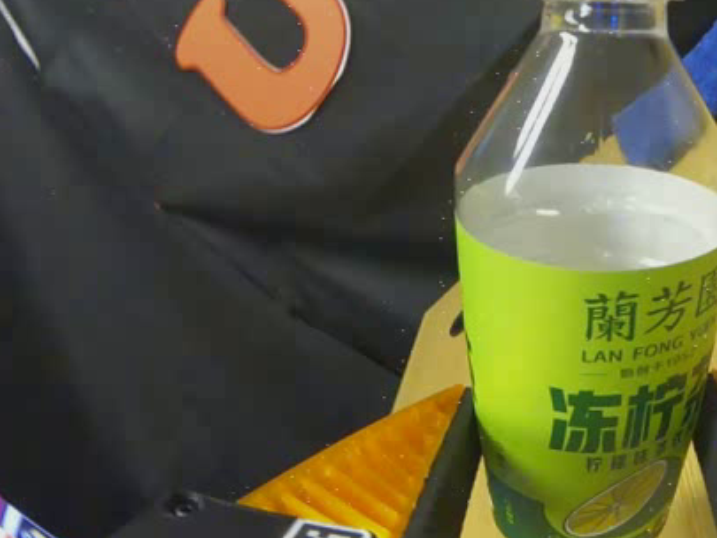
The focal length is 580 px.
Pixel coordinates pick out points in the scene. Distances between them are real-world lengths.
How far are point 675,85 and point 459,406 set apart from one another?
0.100 meters

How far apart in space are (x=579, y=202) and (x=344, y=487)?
7.7 cm

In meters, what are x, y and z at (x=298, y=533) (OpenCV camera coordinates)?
(-0.014, 0.049, 0.085)

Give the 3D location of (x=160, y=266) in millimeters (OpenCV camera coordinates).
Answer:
(-327, 10, 891)

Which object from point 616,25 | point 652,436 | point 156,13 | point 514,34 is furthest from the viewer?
point 156,13

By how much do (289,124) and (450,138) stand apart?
23.6 cm

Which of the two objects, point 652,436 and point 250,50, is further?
point 250,50

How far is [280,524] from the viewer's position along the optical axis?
87 millimetres

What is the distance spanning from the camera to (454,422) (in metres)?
0.132

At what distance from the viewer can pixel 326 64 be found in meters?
0.684

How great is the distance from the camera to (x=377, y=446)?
122 mm

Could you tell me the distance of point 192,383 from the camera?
0.844 meters

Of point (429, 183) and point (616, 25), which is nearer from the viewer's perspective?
point (616, 25)

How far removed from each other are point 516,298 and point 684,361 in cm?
3.7

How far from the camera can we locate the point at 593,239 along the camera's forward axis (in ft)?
0.286

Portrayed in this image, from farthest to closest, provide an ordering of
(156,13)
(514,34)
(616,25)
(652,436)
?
(156,13), (514,34), (652,436), (616,25)

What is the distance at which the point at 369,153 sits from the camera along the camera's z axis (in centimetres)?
72.2

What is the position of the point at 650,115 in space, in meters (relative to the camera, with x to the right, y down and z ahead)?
(0.050, -0.030, 0.085)

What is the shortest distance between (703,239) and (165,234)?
91.3 cm

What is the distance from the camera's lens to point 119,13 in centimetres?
82.4

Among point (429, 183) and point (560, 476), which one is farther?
point (429, 183)

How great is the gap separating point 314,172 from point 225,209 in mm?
196

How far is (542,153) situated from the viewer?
0.303 feet
